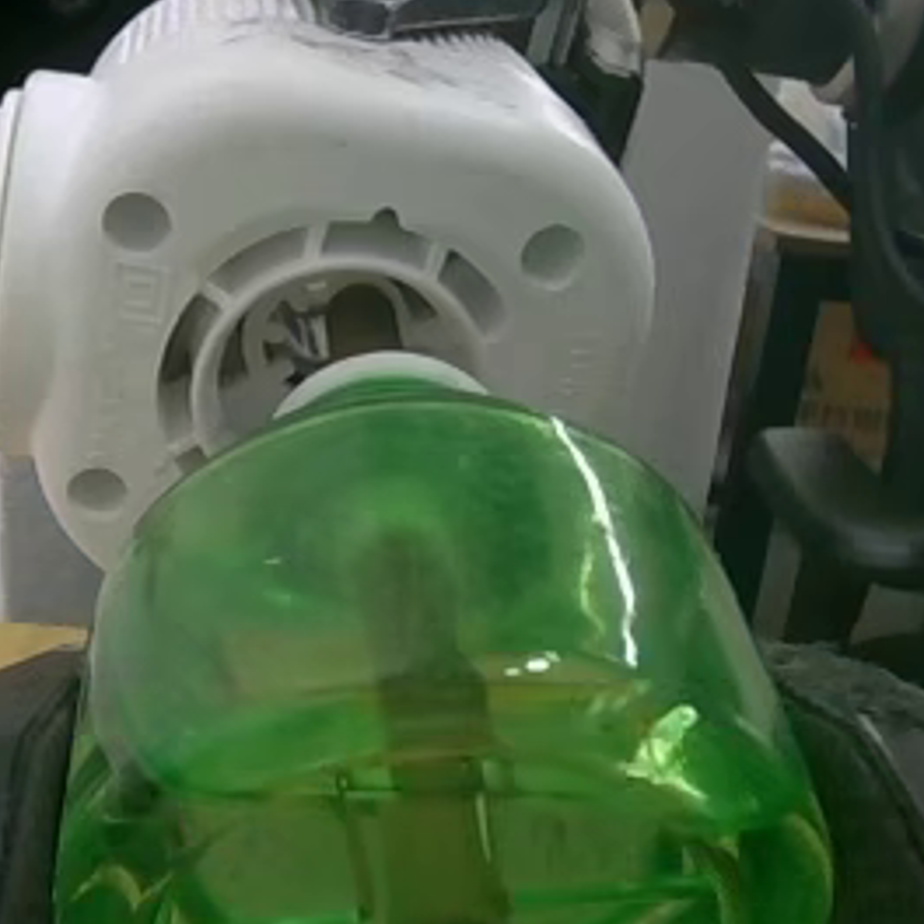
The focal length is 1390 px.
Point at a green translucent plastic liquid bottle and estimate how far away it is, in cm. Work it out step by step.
Position in the image: (442, 862)
Edges: (86, 723), (823, 836)
Apparent size = √((823 − 86)² + (836 − 723)²) = 746 px
True size ≈ 3.9 cm
Distance from the camera = focal length × true size / apparent size = 1390 × 3.9 / 746 = 7.3 cm
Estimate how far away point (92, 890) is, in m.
0.070
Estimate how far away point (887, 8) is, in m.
0.284
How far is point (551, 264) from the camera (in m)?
0.118
